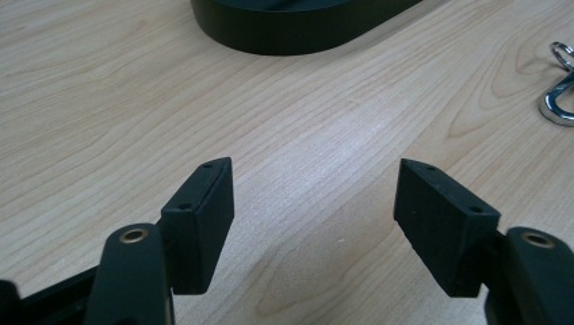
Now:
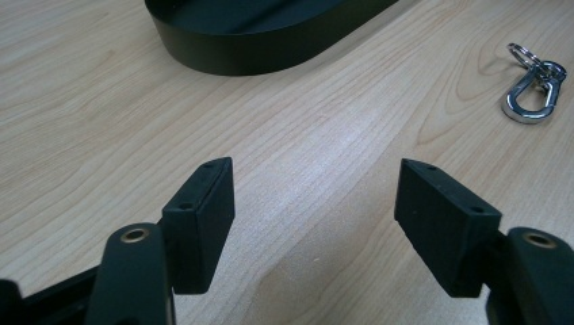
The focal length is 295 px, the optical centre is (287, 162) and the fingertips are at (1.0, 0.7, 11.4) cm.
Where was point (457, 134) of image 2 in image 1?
[490, 130]
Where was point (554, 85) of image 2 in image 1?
out of view
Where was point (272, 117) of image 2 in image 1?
[302, 98]
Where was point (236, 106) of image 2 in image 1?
[265, 84]
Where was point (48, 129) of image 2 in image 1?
[78, 92]
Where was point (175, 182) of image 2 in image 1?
[201, 153]
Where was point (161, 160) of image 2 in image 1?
[189, 131]
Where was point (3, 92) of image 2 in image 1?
[35, 53]
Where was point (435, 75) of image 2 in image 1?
[470, 69]
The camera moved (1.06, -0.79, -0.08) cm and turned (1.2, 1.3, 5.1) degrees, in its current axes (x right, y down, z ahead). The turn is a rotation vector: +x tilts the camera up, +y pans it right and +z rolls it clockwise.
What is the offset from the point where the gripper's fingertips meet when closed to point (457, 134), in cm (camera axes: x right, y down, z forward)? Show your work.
In image 1: (490, 130)
Lens distortion: small, but there's too little parallax to triangulate reliably
Depth by eye ≈ 16.0 cm
Right of the camera = (x - centre x) × depth / focal length = (457 - 287) × 16.0 / 295 = 9.2 cm
Down from the camera = (y - centre y) × depth / focal length = (134 - 162) × 16.0 / 295 = -1.5 cm
From the fingertips = (right, down, depth) - fingertips = (9.2, -1.5, 16.0) - (1.0, 0.7, 11.4) = (8.2, -2.2, 4.6) cm
Between the fingers? no
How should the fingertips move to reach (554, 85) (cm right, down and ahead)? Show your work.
In image 1: out of view, so can't triangulate
Depth by eye ≈ 16.5 cm
Right of the camera ≈ 15.1 cm
Down from the camera ≈ -4.3 cm
From the fingertips = (right, down, depth) - fingertips = (15.1, -4.3, 16.5) - (1.0, 0.7, 11.4) = (14.1, -5.0, 5.1) cm
Between the fingers? no
